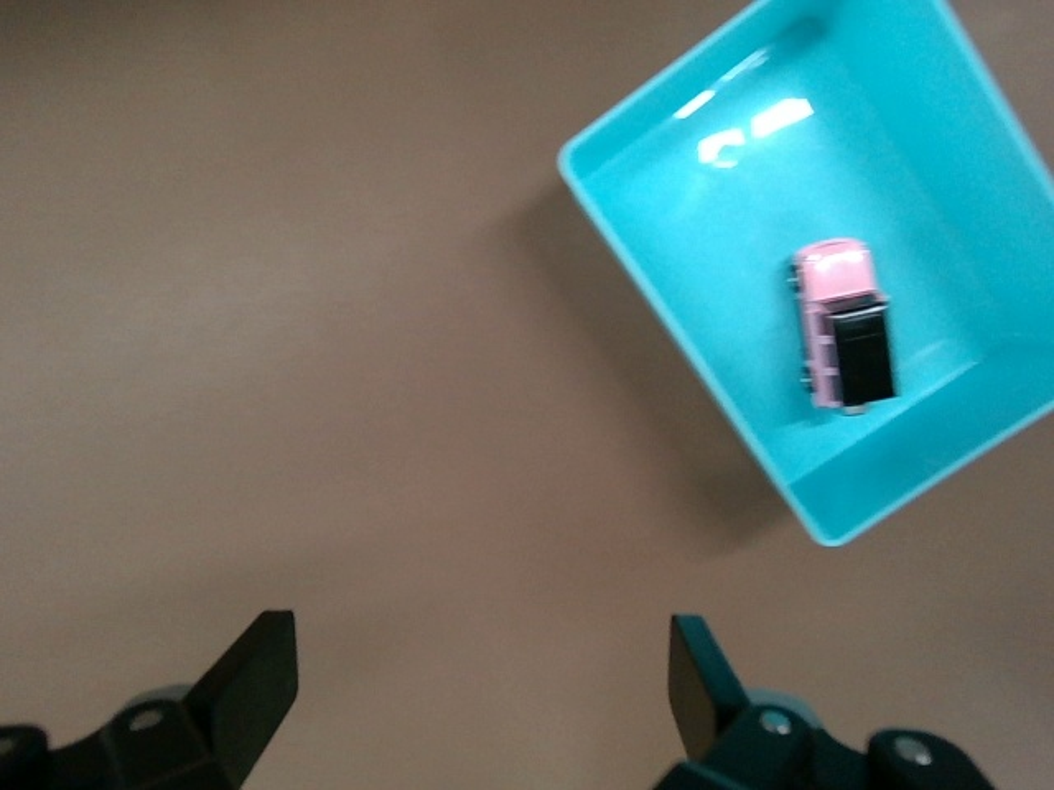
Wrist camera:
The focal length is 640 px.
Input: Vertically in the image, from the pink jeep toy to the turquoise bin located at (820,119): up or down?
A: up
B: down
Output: A
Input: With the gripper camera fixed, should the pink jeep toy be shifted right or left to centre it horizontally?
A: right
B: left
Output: B
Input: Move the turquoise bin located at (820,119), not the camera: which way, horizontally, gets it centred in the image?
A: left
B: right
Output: A
